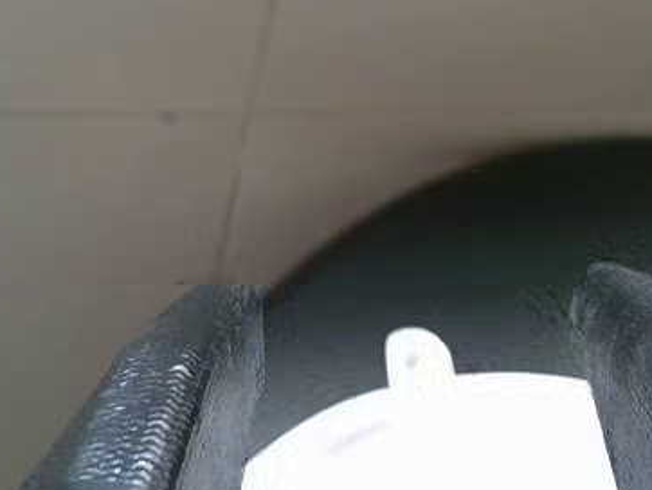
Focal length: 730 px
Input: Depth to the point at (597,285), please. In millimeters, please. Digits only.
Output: 95
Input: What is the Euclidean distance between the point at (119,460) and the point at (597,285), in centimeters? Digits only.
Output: 6.4
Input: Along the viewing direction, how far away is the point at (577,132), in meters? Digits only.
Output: 0.350
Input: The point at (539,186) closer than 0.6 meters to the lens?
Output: yes
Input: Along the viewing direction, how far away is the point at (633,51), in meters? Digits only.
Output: 0.320
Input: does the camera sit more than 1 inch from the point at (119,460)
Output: yes
